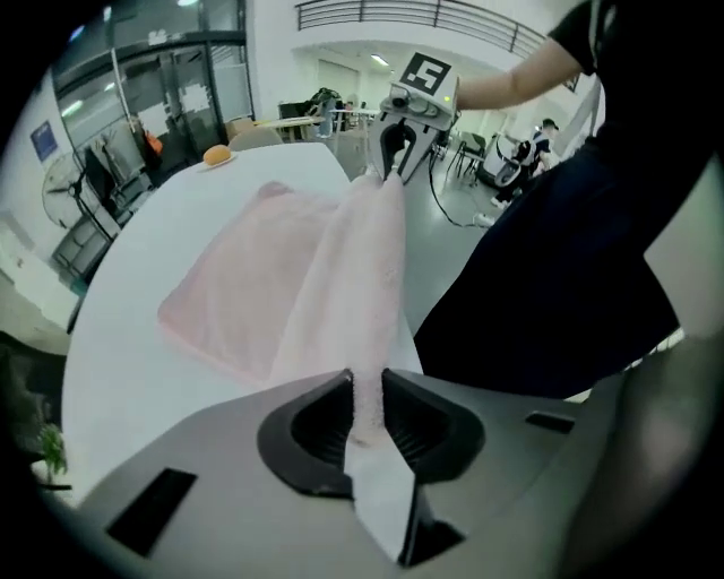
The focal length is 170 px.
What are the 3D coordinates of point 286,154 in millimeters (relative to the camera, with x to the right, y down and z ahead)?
(-237, -420, 426)

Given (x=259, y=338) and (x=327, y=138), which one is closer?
(x=259, y=338)

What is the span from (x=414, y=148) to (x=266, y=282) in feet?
0.88

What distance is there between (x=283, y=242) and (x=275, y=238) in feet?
0.06

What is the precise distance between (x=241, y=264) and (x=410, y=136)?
12.23 inches

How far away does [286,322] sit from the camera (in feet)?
0.54

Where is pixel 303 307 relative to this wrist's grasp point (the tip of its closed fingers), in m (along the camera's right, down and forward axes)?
(-0.067, -0.034, 0.057)

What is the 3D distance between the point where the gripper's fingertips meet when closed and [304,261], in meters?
0.15

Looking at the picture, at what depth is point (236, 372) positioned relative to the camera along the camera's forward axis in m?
0.13

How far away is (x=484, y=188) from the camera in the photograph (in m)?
2.47

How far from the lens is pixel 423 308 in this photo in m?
1.13

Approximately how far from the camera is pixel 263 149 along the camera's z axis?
0.46 metres

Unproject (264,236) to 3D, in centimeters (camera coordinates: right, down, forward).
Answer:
(-14.5, -7.6, 22.6)

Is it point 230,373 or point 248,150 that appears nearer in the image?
point 230,373

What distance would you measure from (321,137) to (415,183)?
9.702 ft

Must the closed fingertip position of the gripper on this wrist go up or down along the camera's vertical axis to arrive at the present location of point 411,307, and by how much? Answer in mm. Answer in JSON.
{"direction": "down", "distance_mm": 75}

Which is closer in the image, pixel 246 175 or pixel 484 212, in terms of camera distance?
pixel 246 175

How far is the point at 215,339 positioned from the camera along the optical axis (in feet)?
0.47

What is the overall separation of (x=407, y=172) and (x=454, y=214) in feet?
6.63

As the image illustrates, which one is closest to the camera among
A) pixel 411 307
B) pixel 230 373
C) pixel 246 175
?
pixel 230 373

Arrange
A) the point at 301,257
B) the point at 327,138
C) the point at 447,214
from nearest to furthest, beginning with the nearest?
the point at 301,257, the point at 447,214, the point at 327,138

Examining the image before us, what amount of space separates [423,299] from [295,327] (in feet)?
3.69

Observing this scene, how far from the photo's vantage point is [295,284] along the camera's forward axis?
19.0 centimetres

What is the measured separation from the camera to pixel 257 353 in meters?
0.15

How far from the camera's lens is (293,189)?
0.30 metres

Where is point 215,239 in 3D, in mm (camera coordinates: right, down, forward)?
(-233, -78, 216)

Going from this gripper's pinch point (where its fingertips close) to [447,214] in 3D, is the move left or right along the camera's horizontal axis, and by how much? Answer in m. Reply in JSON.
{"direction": "right", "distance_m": 0.977}
